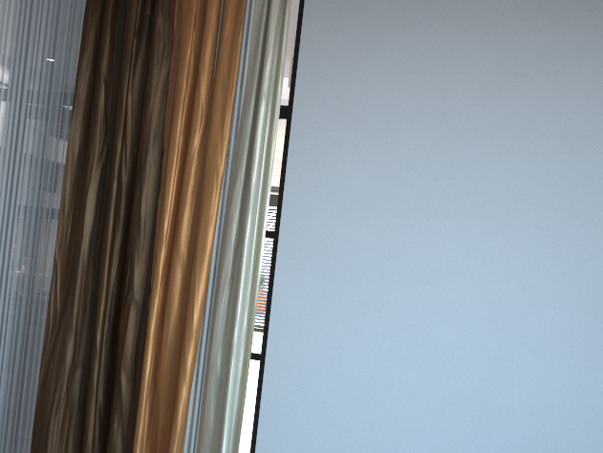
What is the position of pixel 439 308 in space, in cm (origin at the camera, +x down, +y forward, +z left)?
(30, 315, -51)

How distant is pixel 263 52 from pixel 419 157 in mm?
726

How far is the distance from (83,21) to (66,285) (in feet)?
3.44

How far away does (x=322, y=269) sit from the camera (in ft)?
10.7

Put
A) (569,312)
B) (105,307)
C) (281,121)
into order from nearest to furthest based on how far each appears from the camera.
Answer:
(569,312) < (105,307) < (281,121)

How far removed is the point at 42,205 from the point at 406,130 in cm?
151

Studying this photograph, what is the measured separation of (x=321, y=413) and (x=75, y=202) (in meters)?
1.26

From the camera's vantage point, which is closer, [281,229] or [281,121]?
[281,229]

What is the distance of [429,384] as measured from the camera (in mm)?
3144

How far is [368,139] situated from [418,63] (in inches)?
13.1

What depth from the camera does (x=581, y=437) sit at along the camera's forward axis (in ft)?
9.94

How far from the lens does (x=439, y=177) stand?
318 centimetres

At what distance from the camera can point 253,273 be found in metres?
3.25

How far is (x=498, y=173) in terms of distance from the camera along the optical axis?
3141mm

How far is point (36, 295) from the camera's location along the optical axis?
3.43 m

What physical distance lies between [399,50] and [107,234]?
4.33 ft

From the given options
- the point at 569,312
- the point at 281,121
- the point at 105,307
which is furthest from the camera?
the point at 281,121

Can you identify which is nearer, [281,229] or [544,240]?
[544,240]

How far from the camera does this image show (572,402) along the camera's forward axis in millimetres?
3040

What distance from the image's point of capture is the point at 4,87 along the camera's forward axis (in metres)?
3.53

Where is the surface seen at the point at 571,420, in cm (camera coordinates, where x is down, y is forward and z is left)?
(69, 304, -95)

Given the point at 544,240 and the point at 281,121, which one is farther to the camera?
the point at 281,121

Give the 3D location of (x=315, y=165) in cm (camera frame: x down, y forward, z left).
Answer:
(-23, 328, -5)
